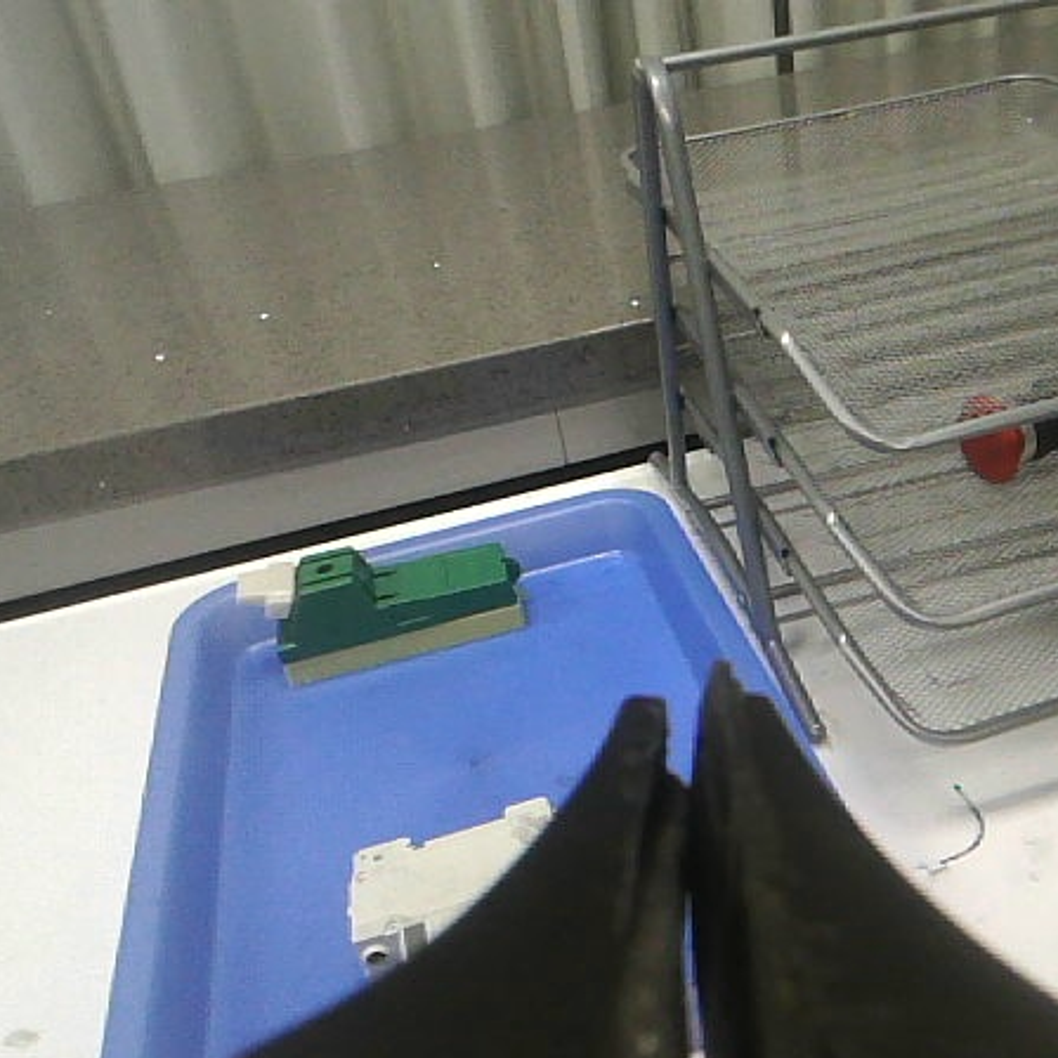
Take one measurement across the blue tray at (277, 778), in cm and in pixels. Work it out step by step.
Actual span ≈ 30.5 cm
Edge pixels: (126, 908), (676, 523)
Apparent span = √((676 − 126)² + (908 − 523)²) = 671 px
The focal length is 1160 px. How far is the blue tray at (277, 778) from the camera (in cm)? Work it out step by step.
Depth = focal length × actual span ÷ apparent span = 1160 × 30.5 ÷ 671 = 52.7 cm
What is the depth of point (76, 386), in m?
0.714
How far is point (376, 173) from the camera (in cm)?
111.5
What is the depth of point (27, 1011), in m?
0.431
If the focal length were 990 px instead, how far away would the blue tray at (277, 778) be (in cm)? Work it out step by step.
Depth = focal length × actual span ÷ apparent span = 990 × 30.5 ÷ 671 = 45.0 cm
